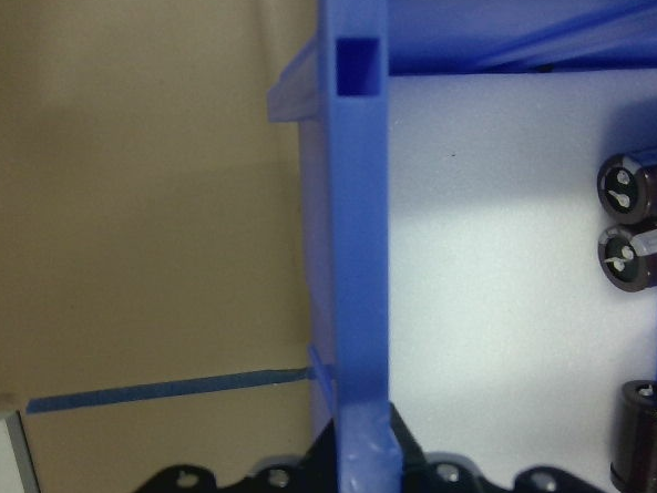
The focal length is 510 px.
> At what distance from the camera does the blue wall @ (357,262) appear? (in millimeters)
It's roughly 106 mm from the lens.
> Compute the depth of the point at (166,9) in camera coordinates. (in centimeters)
Maybe 28.4 cm.
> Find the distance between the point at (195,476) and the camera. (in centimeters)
The depth is 11.0 cm.
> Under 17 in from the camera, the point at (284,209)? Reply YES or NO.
YES
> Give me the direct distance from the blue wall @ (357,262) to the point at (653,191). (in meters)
That's roughly 0.203 m.
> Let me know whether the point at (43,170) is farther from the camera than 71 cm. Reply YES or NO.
NO
